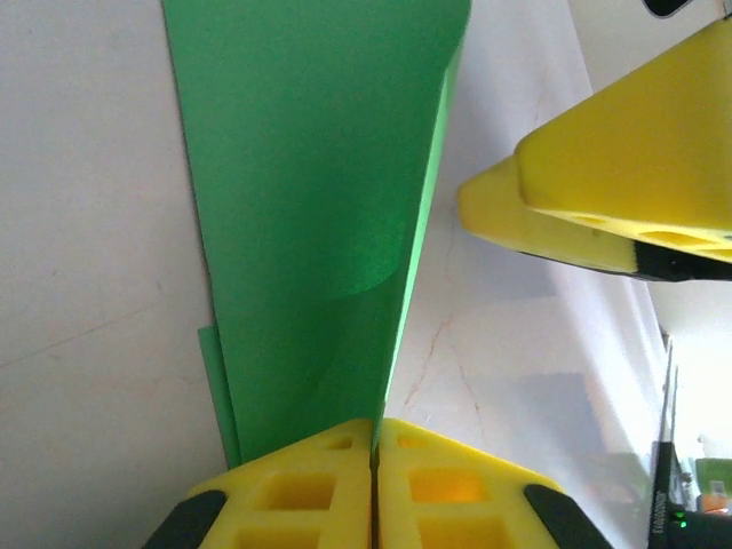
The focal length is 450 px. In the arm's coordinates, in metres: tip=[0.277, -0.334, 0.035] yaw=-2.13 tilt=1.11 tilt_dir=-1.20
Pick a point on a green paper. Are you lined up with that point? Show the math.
Green paper: pixel (310, 206)
Going straight down, the gripper lands at: (308, 441)
Gap right in the picture ≈ -0.006 m
Gap up in the picture ≈ 0.057 m
Picture right, in the arm's axes = (cos(yaw), sin(yaw)) = (cos(-2.13), sin(-2.13)) = (-0.531, -0.848)
Picture up, in the arm's axes = (-sin(yaw), cos(yaw)) = (0.848, -0.531)
Move = gap right × picture right + gap up × picture up = -0.006 × (-0.531, -0.848) + 0.057 × (0.848, -0.531) = (0.052, -0.025) m
New position = tip + move = (0.277, -0.334) + (0.052, -0.025) = (0.329, -0.359) m
Length of the move = √(0.052² + (-0.025)²) = 0.058 m
Lined up (within 0.02 m)? 0.058 ≥ 0.02, so no
